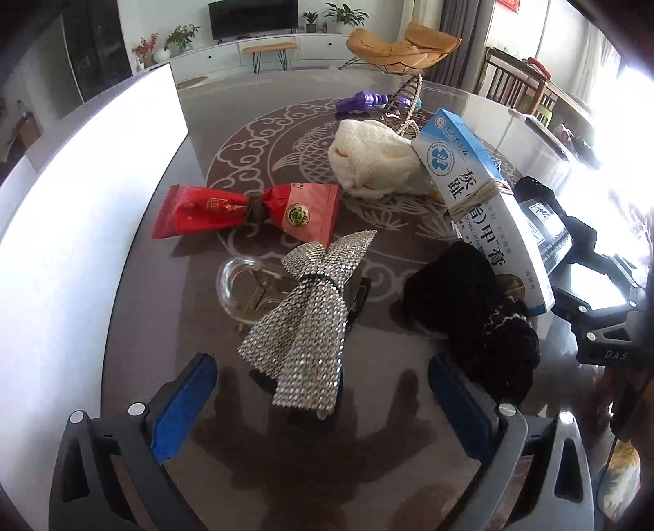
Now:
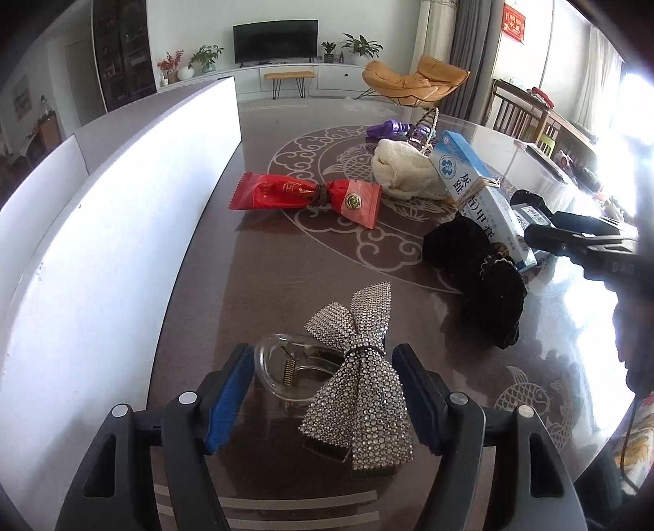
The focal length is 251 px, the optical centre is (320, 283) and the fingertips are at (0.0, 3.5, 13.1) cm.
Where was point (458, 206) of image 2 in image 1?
[454, 215]
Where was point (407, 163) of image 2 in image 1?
[375, 153]
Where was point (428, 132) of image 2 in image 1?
[409, 106]
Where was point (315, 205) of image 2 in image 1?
[251, 222]
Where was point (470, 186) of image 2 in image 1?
[475, 190]
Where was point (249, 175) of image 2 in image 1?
[176, 188]
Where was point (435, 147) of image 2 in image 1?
[424, 130]
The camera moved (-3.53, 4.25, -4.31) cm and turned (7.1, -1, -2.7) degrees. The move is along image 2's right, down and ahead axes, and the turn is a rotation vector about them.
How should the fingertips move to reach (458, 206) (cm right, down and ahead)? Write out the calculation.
Same point in image 1: (454, 215)
Lens distortion: too large to triangulate
Depth by eye ≈ 18.0 cm
Right of the camera ≈ 11.6 cm
Down from the camera ≈ -6.5 cm
From the fingertips = (right, down, depth) - fingertips = (11.6, -6.5, 18.0) - (0.0, 3.5, 13.1) = (11.6, -10.0, 4.9) cm
Would the fingertips close on that exact spot? no
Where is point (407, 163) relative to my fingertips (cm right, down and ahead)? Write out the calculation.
Same point in image 1: (375, 153)
Lens distortion: too large to triangulate
Depth by eye ≈ 19.0 cm
Right of the camera ≈ 7.5 cm
Down from the camera ≈ -10.5 cm
From the fingertips = (right, down, depth) - fingertips = (7.5, -10.5, 19.0) - (0.0, 3.5, 13.1) = (7.5, -14.0, 5.9) cm
Would the fingertips close on that exact spot? no
